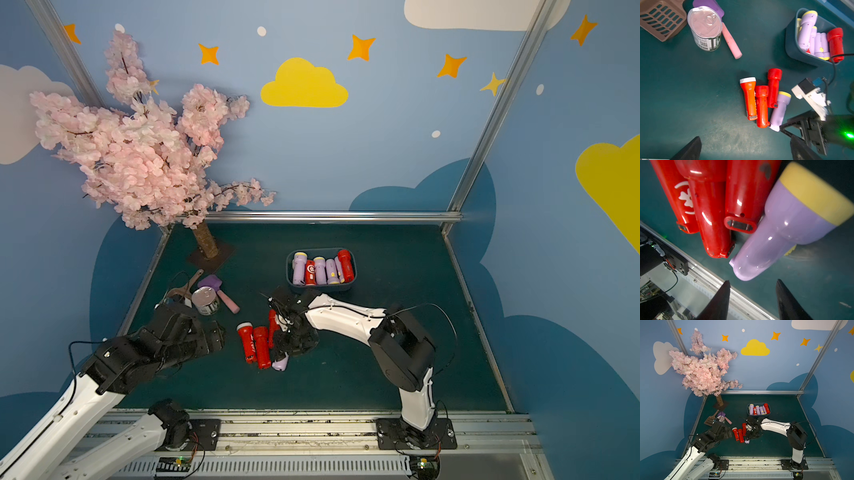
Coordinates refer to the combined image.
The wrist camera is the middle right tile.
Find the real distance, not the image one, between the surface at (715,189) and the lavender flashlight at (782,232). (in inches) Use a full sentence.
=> The distance separating the surface at (715,189) and the lavender flashlight at (782,232) is roughly 2.4 in.
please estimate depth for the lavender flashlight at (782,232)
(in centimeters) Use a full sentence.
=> Along the camera's viewing axis, the lavender flashlight at (782,232) is 6.1 cm out.
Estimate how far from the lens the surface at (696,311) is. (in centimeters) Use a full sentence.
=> In this image, the depth of the surface at (696,311) is roughly 46.9 cm.
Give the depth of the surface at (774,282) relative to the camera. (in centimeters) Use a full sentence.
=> Looking through the camera, the surface at (774,282) is about 14.7 cm away.
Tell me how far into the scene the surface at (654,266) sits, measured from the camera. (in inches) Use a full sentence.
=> Relative to the camera, the surface at (654,266) sits at a depth of 10.0 in.
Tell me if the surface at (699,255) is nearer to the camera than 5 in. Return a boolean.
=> False
